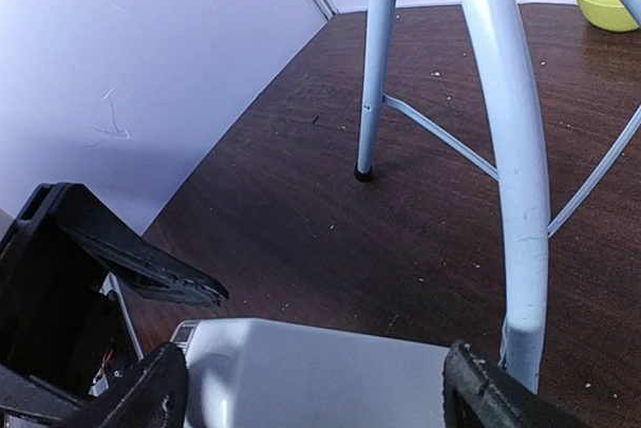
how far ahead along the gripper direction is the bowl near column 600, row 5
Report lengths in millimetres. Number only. 254
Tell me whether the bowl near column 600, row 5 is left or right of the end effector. right
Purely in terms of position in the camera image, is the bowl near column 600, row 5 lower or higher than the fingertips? higher
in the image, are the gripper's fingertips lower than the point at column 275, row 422 no
